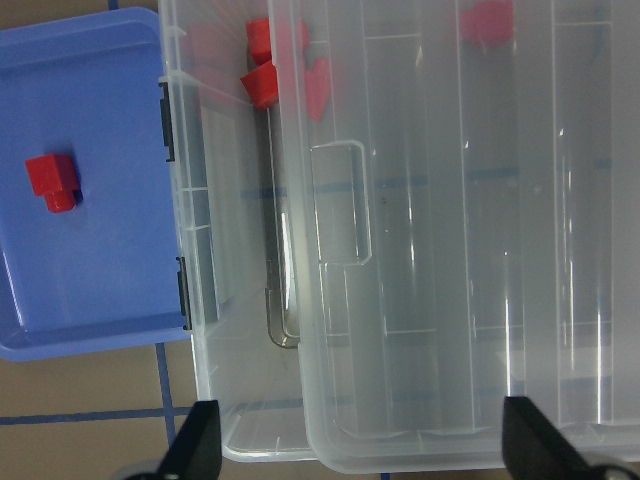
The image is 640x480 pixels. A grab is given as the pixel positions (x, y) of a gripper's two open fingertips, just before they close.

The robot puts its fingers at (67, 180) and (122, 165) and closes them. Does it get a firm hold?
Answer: No

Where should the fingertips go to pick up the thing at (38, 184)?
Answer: [[26, 183], [89, 165]]

